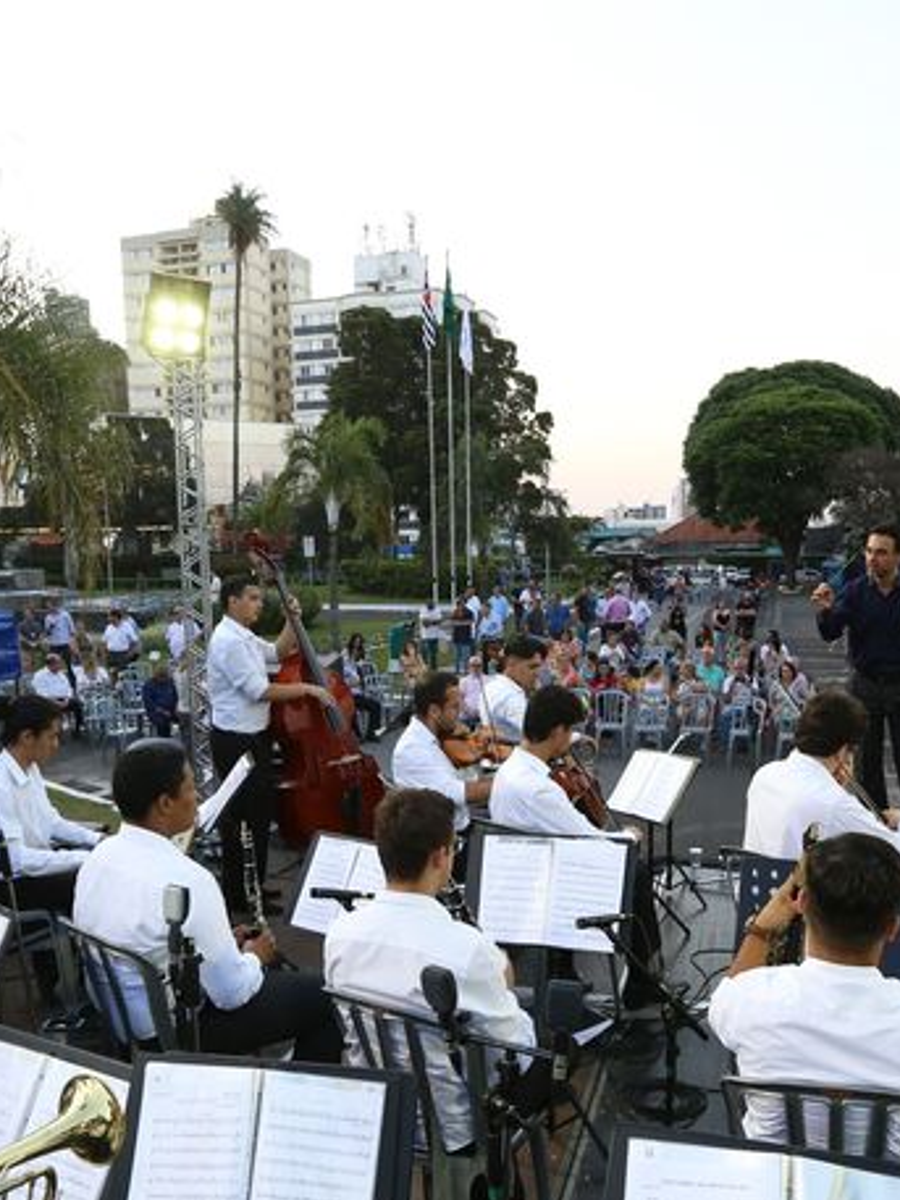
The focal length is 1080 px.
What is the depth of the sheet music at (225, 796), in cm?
515.8
